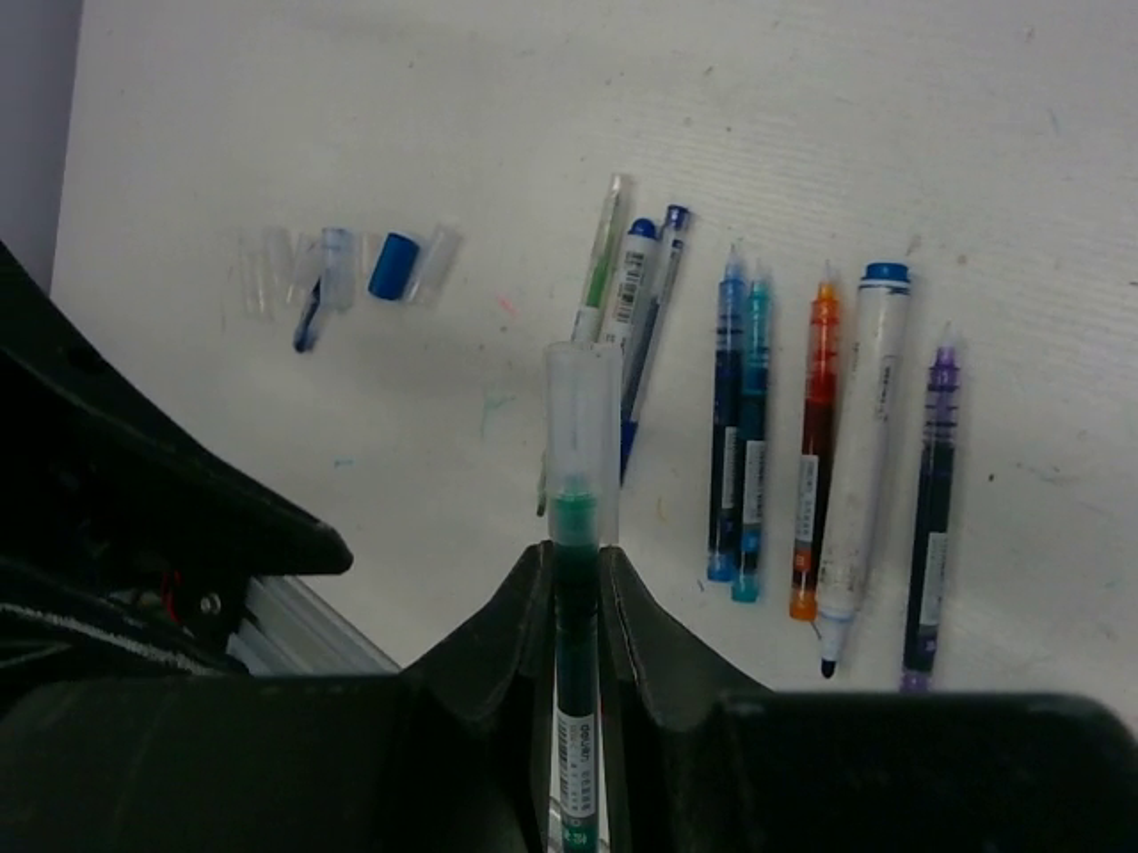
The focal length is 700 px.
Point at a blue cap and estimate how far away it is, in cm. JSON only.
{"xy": [400, 249], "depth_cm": 33.6}
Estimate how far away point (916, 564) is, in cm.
22.0
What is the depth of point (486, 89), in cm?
31.3
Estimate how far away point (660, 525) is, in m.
0.277
